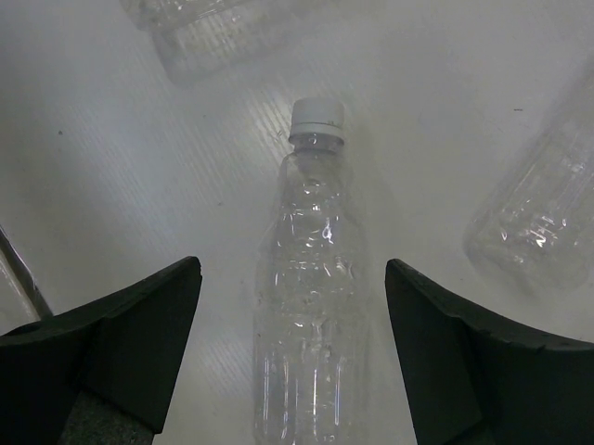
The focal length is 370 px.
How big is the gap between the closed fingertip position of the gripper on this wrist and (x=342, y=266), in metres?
0.10

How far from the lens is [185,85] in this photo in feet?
0.80

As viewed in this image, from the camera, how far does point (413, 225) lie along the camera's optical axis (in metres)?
0.24

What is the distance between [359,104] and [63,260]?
0.23 m

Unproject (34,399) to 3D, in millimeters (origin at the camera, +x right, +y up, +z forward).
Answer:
(-46, -31, 61)

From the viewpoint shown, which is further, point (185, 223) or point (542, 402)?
point (185, 223)

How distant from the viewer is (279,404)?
0.793 feet

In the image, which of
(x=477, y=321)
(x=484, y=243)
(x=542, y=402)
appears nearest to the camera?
(x=542, y=402)

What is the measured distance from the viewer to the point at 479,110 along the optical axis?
242 mm

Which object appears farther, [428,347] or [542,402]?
[428,347]

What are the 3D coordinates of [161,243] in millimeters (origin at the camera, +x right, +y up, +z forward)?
(-96, -16, 243)

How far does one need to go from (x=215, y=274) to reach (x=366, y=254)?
0.331 ft

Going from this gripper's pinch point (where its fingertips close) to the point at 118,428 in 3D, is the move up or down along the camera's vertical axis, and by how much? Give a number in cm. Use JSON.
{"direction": "down", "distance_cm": 3.2}

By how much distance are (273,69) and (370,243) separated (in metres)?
0.13

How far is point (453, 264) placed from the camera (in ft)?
0.79

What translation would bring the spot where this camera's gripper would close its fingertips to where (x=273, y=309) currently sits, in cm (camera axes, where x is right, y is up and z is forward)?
(-1.5, -4.0, 9.3)

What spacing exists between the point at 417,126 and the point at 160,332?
202 mm

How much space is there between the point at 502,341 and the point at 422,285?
0.04 m

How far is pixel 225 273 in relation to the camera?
0.24 metres

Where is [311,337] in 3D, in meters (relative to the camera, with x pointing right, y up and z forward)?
(0.004, -0.078, 0.242)

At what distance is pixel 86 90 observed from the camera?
0.798ft

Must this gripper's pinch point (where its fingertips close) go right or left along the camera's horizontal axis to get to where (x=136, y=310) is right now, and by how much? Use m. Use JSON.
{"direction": "left", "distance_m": 0.039}

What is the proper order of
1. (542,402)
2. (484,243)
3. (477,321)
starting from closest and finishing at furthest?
1. (542,402)
2. (477,321)
3. (484,243)

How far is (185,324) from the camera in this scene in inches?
5.25

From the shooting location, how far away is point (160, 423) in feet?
0.37

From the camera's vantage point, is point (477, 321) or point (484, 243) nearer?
point (477, 321)

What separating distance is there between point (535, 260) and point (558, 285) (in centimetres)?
2.3
